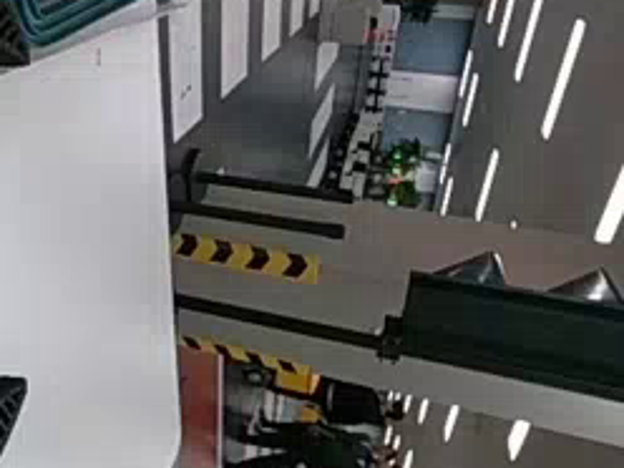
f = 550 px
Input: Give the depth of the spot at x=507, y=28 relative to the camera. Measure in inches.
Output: 387.9 in
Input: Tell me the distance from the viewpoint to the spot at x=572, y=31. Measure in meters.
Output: 6.136 m
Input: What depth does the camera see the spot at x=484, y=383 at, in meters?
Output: 2.808 m
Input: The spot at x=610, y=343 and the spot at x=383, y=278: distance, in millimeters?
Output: 1064 mm
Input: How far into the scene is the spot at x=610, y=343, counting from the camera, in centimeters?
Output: 180.7 cm
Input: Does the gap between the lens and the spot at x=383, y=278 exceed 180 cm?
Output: yes
